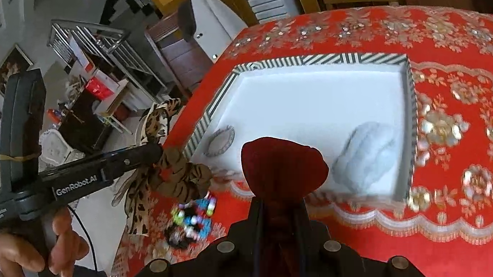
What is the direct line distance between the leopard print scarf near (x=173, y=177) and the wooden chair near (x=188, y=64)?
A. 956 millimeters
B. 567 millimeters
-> A
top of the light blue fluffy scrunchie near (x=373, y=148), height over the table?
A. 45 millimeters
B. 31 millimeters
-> A
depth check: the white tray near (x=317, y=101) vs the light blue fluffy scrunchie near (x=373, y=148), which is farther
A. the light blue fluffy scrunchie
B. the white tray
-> B
